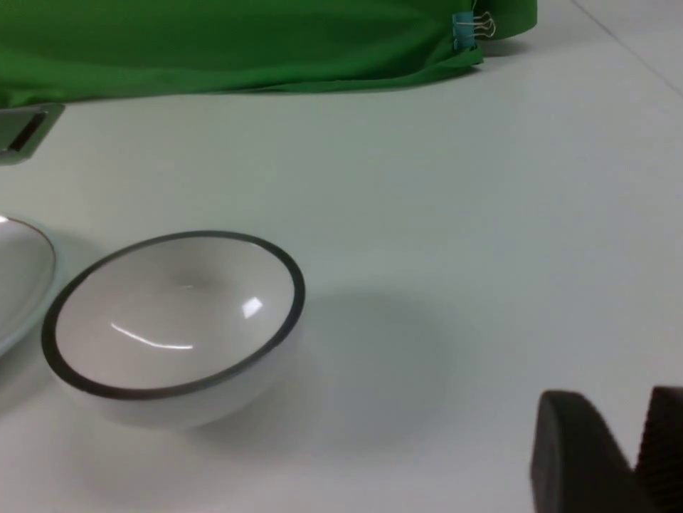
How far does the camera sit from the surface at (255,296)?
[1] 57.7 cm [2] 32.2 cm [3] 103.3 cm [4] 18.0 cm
2
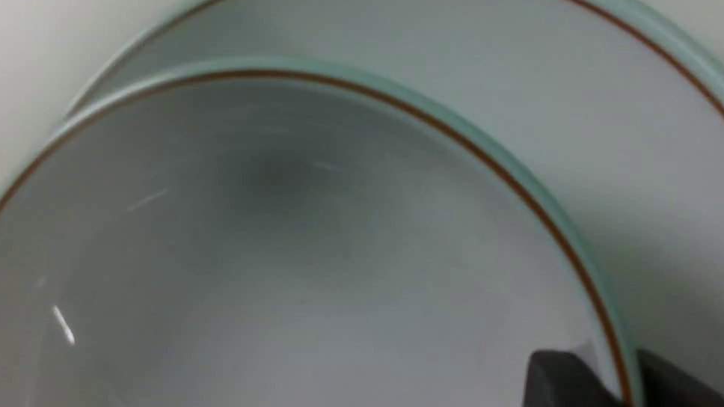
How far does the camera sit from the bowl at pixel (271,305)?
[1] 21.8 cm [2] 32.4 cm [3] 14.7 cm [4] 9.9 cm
3
